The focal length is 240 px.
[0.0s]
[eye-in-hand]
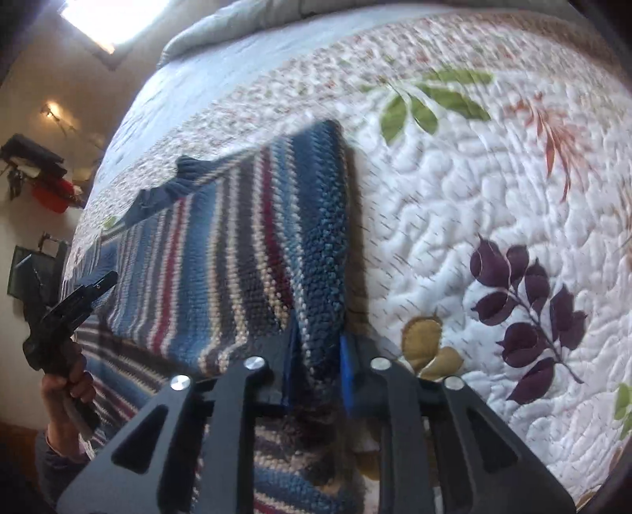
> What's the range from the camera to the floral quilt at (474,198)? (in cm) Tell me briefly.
About 11.5 centimetres.
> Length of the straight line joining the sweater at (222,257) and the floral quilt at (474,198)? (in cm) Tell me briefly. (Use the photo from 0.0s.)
Straight line: 16.6 centimetres.
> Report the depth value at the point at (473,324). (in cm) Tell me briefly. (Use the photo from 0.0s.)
About 9.9 centimetres from the camera.
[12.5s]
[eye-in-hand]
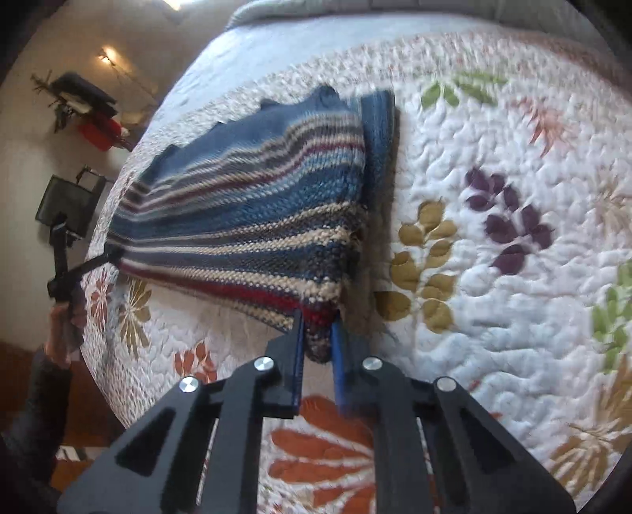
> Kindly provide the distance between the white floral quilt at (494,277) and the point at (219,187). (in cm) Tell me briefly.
Approximately 26.8 centimetres.
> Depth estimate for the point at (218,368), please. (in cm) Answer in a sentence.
I'd say 20.8 centimetres.
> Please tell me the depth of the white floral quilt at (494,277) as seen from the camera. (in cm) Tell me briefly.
Maybe 13.2 centimetres.
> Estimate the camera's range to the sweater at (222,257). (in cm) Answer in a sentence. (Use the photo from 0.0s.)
It's about 16.0 centimetres away.
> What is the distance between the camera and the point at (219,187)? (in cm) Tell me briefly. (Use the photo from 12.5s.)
24.2 centimetres, roughly.
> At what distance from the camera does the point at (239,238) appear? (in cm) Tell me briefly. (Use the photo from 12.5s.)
Depth: 20.0 centimetres.
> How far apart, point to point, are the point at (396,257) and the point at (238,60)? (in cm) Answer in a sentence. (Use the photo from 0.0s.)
My estimate is 57.3 centimetres.
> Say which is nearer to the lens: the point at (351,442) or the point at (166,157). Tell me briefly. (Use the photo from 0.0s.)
The point at (351,442).
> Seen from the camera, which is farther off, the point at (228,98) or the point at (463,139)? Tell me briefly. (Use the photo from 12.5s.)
Looks like the point at (228,98).
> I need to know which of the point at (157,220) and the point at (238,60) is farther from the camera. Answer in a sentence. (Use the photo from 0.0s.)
That's the point at (238,60).
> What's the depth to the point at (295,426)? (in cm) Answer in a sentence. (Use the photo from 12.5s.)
Its depth is about 15.9 centimetres.
